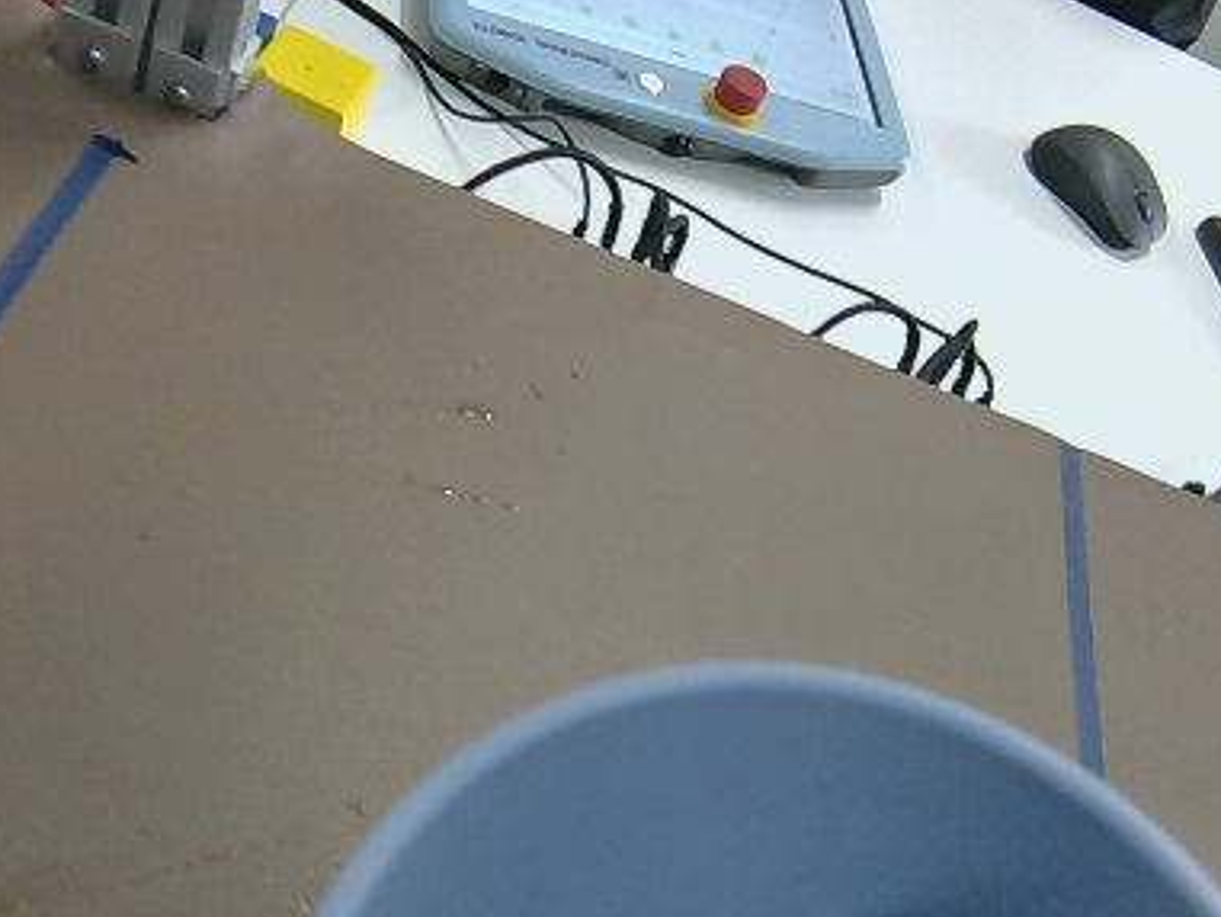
(1) Looking at this photo, what's the depth of the mouse, in mm?
Solution: 961 mm
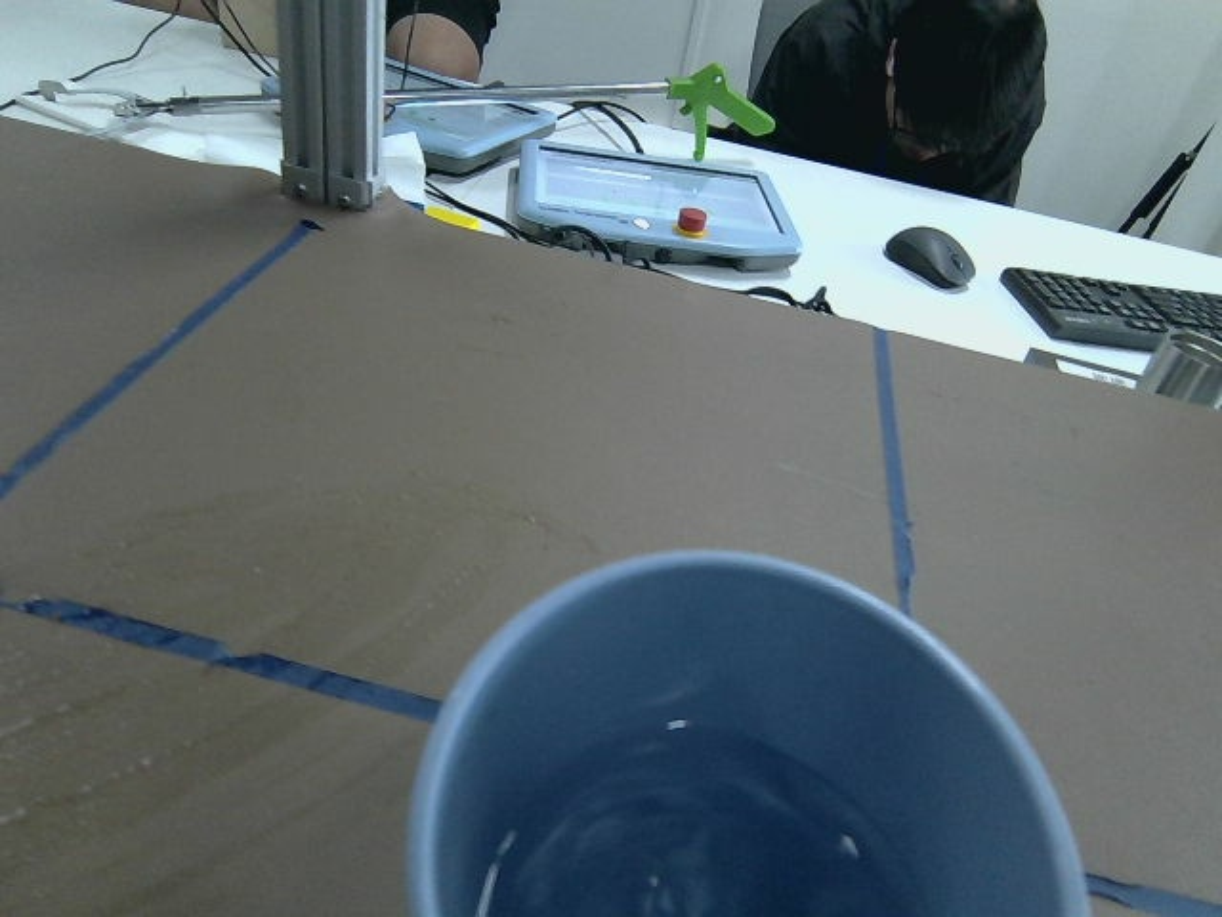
(2) Looking at this photo, what's the depth of the mouse, in mm?
Solution: 973 mm
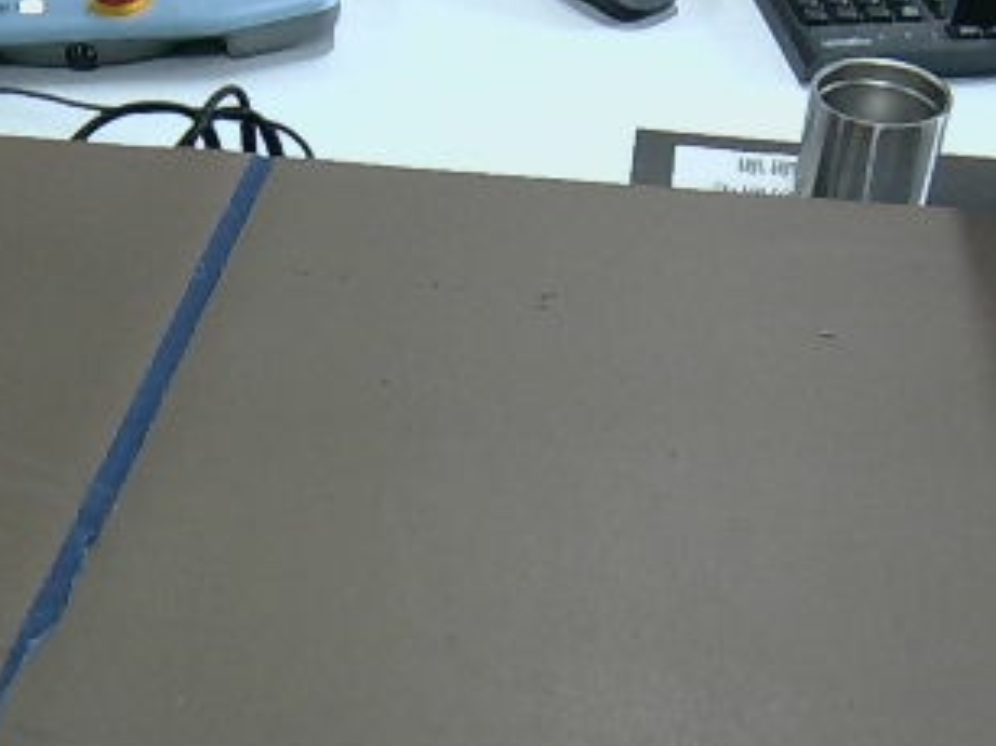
(3) Looking at this photo, what's the depth of the keyboard, in mm?
Solution: 881 mm
